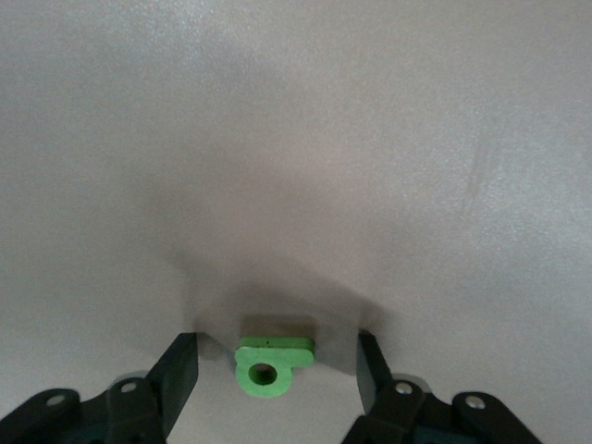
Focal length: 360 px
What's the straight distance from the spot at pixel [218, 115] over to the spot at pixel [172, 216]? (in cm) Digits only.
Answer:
4.3
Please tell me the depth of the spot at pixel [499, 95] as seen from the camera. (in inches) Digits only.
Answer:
4.8
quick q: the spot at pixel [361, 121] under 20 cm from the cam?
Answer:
yes
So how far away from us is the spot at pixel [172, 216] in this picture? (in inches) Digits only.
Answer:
5.5
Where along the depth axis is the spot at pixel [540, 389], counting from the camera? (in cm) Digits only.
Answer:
14.8
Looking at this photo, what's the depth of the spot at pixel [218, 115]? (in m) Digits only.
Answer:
0.130
